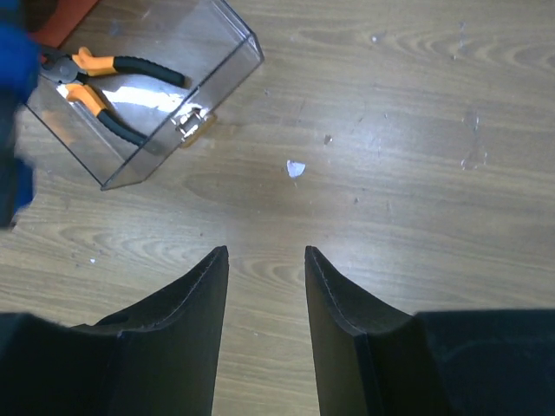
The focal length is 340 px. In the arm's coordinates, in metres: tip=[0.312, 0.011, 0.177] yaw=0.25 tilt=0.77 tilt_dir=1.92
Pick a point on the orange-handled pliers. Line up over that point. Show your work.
Orange-handled pliers: at (62, 68)
Going straight down, the gripper lands at: (290, 211)
Gap right in the image: about -0.194 m
Gap up in the image: about 0.127 m
Image right, in the arm's axes = (cos(yaw), sin(yaw)) = (cos(0.25), sin(0.25)) = (0.969, 0.247)
Image up, in the arm's axes = (-sin(yaw), cos(yaw)) = (-0.247, 0.969)
Move = gap right * image right + gap up * image up = -0.194 * (0.969, 0.247) + 0.127 * (-0.247, 0.969) = (-0.219, 0.075) m
Goal = tip + move = (0.312, 0.011) + (-0.219, 0.075) = (0.093, 0.086) m
Distance to move = sqrt((-0.219)^2 + 0.075^2) = 0.231 m
Lined up before moving (within 0.02 m)? 0.231 >= 0.02, so no
